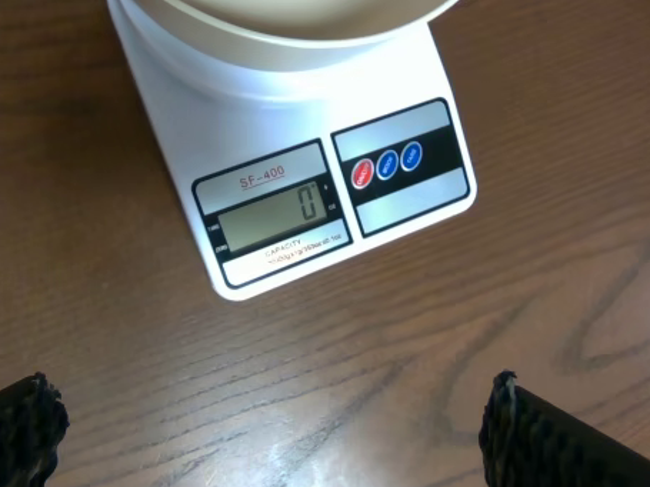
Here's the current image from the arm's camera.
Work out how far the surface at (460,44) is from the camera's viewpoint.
28.1 centimeters
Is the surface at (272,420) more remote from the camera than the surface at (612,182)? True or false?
false
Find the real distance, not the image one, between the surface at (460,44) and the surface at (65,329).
26.7 centimeters
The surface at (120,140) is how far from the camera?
22.1 centimeters
